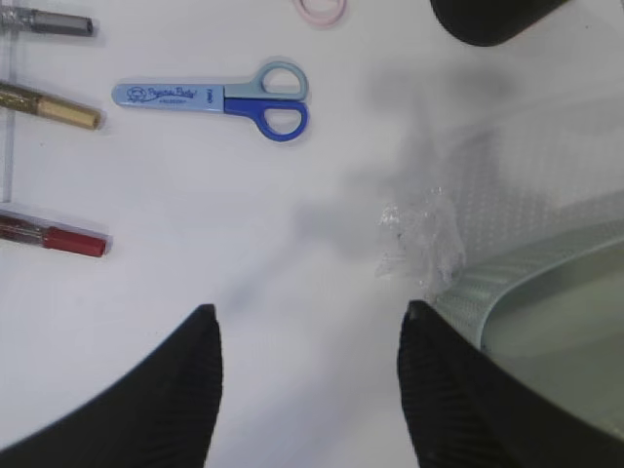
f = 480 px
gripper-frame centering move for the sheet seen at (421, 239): right 3.2 inches and down 3.2 inches
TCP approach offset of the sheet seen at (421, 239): 7.7 inches
